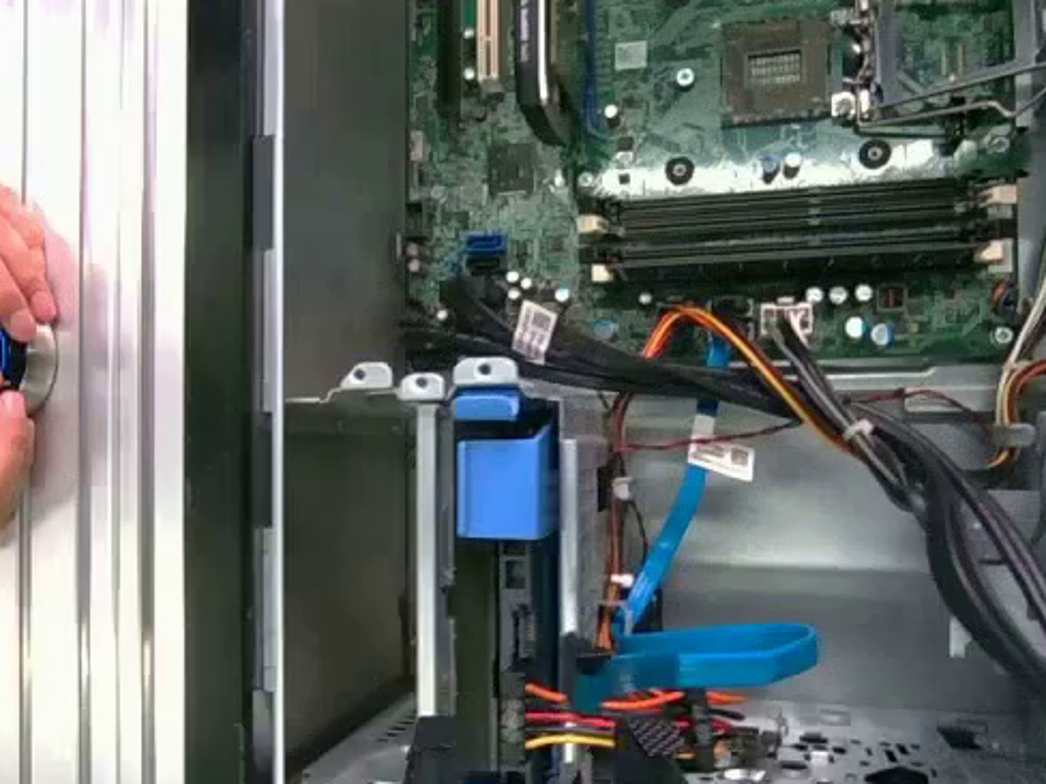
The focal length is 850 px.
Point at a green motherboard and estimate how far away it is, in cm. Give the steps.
Position in the image: (708, 183)
Endpoints: (412, 132), (1023, 132)
Span in pixels = 1023 - 412 = 611 px
Real span ≈ 24.1 cm
Distance = focal length * real span / span in pixels = 850 * 24.1 / 611 = 33.5 cm
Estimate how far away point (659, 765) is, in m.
0.131
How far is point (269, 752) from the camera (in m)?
0.228
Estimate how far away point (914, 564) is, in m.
0.344
